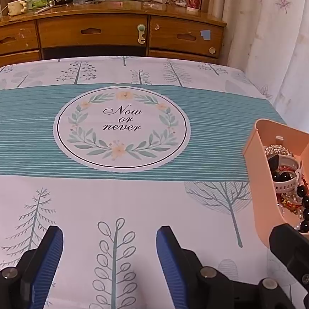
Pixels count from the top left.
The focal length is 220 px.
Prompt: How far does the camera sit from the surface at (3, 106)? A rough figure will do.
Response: 32 centimeters

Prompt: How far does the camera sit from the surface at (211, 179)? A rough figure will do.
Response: 26 centimeters

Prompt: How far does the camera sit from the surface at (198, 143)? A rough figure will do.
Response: 31 centimeters

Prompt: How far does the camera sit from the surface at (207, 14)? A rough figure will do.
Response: 95 centimeters

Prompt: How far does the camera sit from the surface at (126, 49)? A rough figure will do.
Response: 90 centimeters

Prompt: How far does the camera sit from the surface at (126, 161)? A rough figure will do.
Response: 26 centimeters

